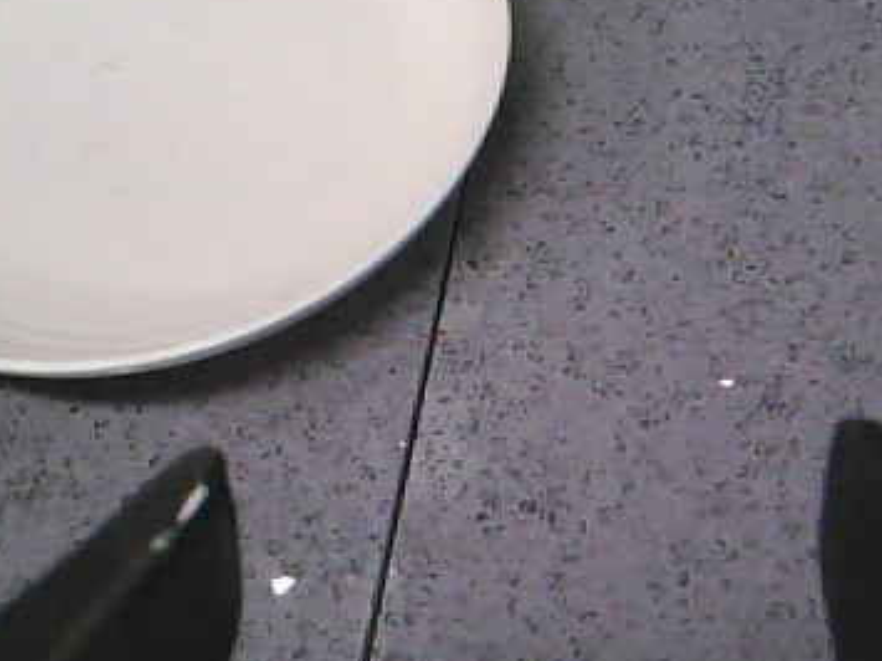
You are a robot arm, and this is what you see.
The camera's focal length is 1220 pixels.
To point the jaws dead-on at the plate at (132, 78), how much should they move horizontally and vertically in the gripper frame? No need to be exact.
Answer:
5 in left; 1 in down
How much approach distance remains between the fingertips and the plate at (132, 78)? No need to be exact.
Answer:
~10 in
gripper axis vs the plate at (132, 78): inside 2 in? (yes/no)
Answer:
no
